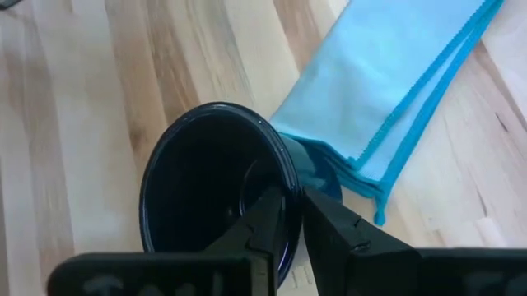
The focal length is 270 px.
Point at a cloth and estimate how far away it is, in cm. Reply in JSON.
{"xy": [356, 111], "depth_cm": 19.6}
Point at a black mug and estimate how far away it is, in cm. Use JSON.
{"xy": [220, 159], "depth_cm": 16.4}
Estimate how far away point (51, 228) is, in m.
0.27
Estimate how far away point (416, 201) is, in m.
0.19
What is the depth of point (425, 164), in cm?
19.2
